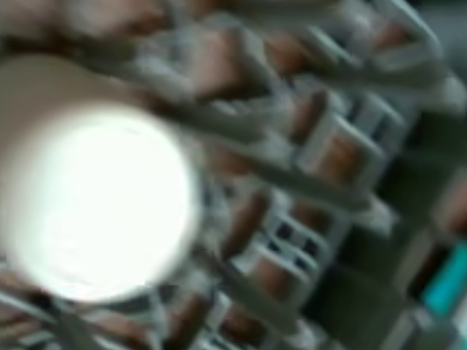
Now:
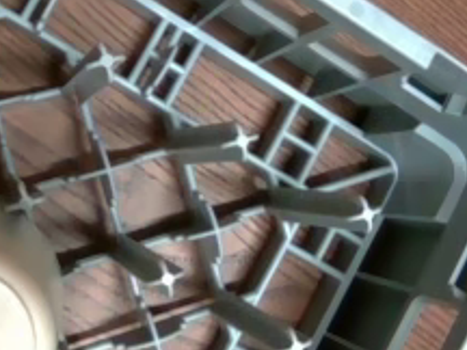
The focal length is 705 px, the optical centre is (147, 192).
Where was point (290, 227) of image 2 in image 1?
[342, 102]
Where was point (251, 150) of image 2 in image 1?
[309, 22]
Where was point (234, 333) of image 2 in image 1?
[282, 202]
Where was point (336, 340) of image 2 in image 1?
hidden
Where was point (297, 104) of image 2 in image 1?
out of view
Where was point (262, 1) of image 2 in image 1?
out of view
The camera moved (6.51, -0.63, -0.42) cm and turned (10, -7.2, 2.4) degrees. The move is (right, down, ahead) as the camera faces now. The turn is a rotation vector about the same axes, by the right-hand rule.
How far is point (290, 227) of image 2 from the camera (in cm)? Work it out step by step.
In image 1: (342, 102)
Lens distortion: small
Corrected for the turn = (342, 102) rotated by (-10, 7.2, -2.4) degrees = (438, 214)
Shift in x = 438 - 290 = 148 px
Pixels from centre = 438 - 147 = 291 px
Depth = (focal length × move right - pixels from centre × move ahead) / shift = (705 × 6.51 - 291 × (-0.42)) / 148 = (4589.55 - (-122.22)) / 148 = 4711.77 / 148 = 31.8 cm
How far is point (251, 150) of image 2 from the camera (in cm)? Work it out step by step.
In image 1: (309, 22)
Lens distortion: small
Corrected for the turn = (309, 22) rotated by (-10, 7.2, -2.4) degrees = (395, 136)
Shift in x = 395 - 251 = 144 px
Pixels from centre = 395 - 147 = 248 px
Depth = (focal length × move right - pixels from centre × move ahead) / shift = (705 × 6.51 - 248 × (-0.42)) / 144 = (4589.55 - (-104.16)) / 144 = 4693.71 / 144 = 32.6 cm
